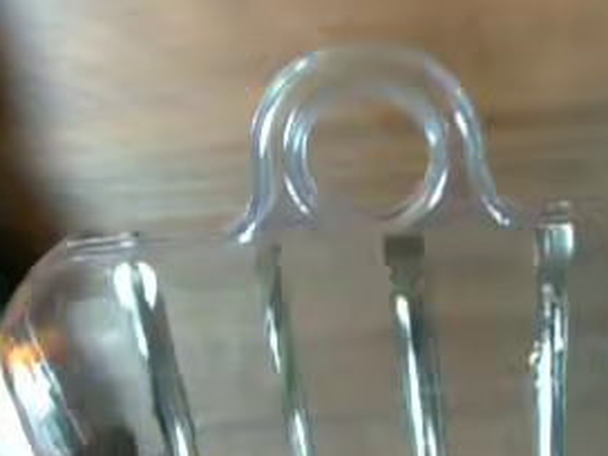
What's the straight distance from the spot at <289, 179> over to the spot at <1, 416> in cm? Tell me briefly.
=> Approximately 9.1 cm.
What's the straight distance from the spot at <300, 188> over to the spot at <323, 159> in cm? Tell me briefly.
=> Approximately 0.7 cm.
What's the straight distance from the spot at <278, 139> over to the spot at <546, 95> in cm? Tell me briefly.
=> Approximately 4.7 cm.
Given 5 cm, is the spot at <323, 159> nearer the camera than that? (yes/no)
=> no
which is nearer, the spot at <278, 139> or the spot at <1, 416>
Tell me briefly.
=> That's the spot at <278, 139>.
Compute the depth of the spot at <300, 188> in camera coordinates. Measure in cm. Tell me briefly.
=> Around 13.3 cm.
